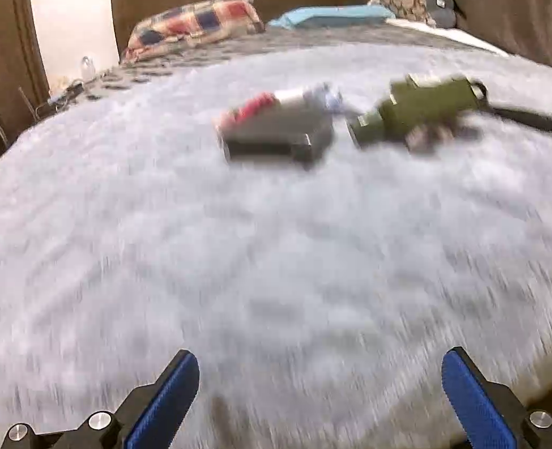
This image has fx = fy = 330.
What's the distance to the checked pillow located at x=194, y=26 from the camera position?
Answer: 129.9 centimeters
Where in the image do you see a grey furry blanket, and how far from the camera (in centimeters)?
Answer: x=269, y=266, 16.3 centimeters
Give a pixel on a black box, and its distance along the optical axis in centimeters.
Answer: x=277, y=141, 24.0 centimeters
